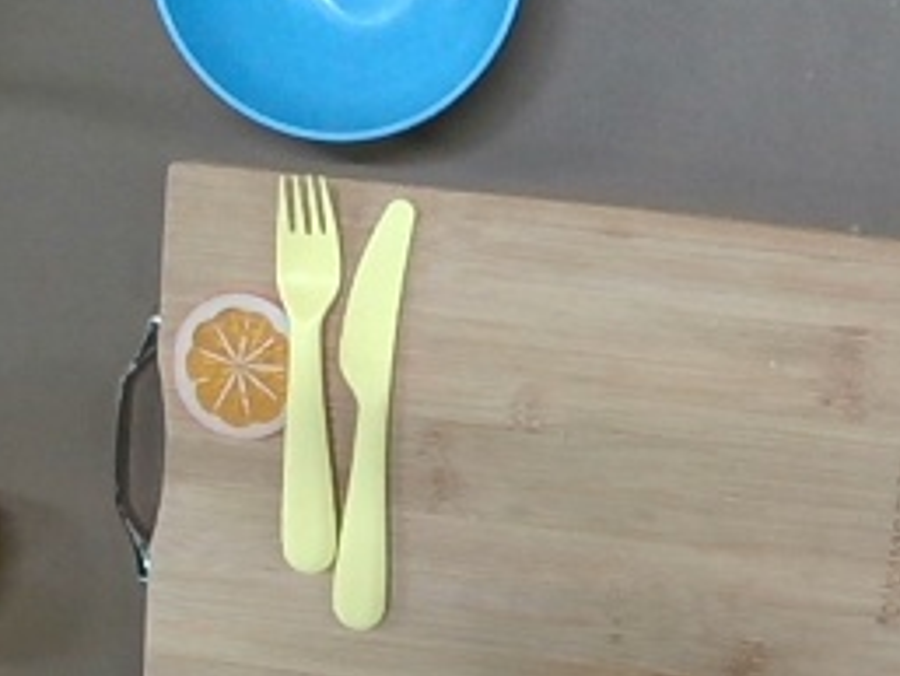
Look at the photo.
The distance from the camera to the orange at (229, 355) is 53.7 cm.
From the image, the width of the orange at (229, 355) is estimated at 4.6 cm.
